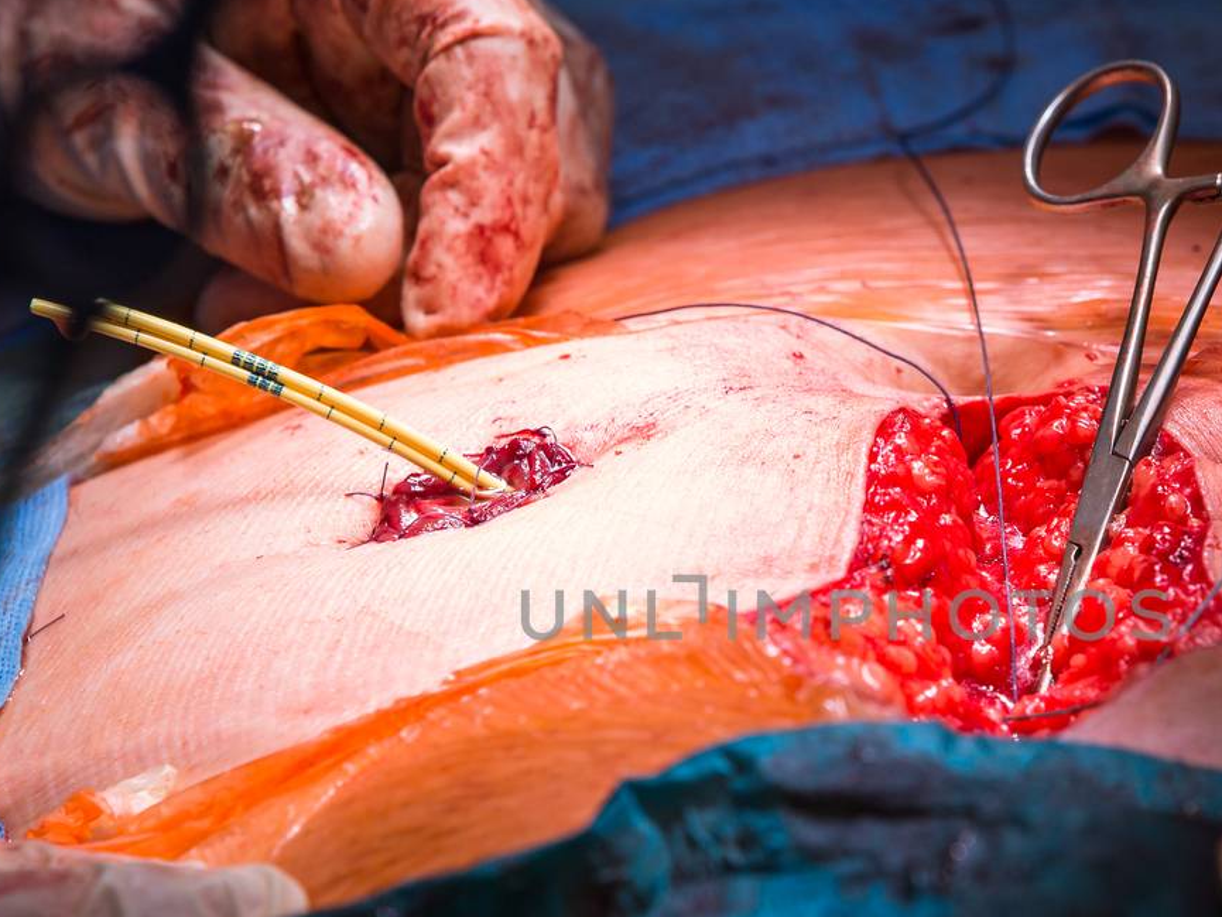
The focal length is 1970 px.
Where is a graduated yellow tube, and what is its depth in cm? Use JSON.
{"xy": [281, 386], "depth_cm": 33.3}
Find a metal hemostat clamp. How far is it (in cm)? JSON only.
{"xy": [1157, 209], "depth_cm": 35.3}
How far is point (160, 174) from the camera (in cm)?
41.6
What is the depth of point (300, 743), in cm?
28.8
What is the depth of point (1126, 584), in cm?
31.0
